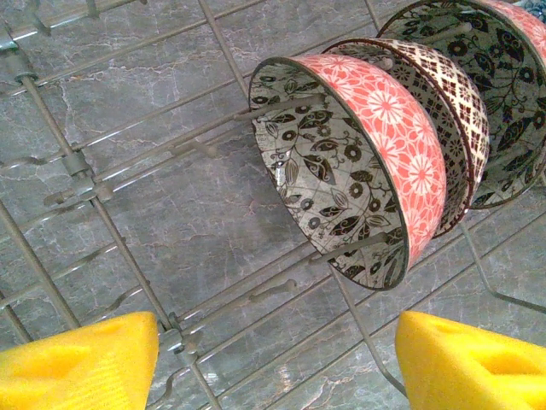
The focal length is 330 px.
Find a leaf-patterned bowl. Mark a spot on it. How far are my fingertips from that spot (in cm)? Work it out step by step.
Where the fingertips would meet: pixel (277, 327), depth: about 9.3 cm
Leaf-patterned bowl: pixel (353, 160), depth: about 19.9 cm
Forward = object depth - fingertip depth = 19.9 - 9.3 = 10.6 cm
Right of the fingertips: about 4.6 cm
Down from the fingertips: about -6.0 cm
Straight-line distance = sqrt(forward^2 + right^2 + down^2) = sqrt(10.6^2 + 4.6^2 + (-6.0)^2) = 13.0 cm
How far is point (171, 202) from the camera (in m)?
0.23
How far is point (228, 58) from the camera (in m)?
0.21
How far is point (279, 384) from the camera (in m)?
0.25
